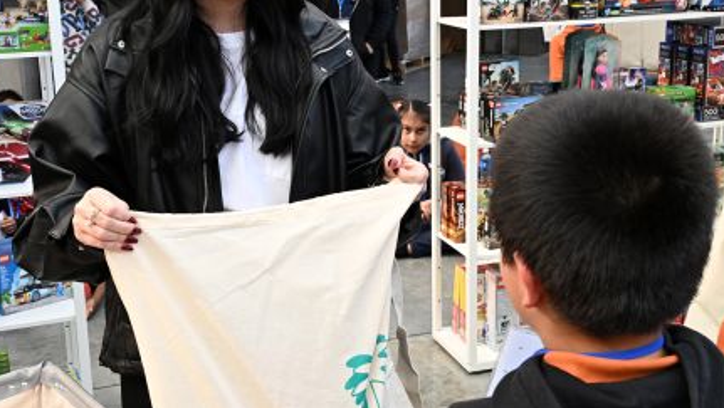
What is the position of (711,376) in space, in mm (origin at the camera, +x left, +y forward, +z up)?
(-349, 947, -173)

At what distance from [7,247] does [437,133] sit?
1.59 meters

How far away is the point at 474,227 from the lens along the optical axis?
3.66 metres

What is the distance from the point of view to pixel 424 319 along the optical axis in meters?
4.38

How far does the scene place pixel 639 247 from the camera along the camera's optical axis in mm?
932

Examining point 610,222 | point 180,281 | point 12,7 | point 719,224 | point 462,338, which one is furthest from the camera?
point 462,338

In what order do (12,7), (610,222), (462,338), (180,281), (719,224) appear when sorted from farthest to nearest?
(462,338) > (12,7) > (719,224) > (180,281) > (610,222)

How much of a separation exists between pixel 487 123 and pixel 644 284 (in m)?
2.72

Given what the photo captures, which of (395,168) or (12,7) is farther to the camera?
(12,7)

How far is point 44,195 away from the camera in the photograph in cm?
164

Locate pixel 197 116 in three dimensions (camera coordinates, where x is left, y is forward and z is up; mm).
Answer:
(277, 1686, 149)

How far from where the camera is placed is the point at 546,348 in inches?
40.9

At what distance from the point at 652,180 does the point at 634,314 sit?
0.13 metres

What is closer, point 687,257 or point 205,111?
point 687,257

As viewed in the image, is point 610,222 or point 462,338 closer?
point 610,222

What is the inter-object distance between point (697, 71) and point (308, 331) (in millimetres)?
2708

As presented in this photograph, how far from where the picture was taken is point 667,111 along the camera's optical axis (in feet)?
3.20

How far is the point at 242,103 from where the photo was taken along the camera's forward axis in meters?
1.76

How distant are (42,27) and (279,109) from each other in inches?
68.4

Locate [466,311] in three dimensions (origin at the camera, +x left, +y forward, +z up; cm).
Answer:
(-42, 388, -43)

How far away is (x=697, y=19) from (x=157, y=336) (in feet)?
9.91

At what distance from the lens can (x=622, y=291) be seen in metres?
0.93

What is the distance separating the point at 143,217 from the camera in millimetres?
1533
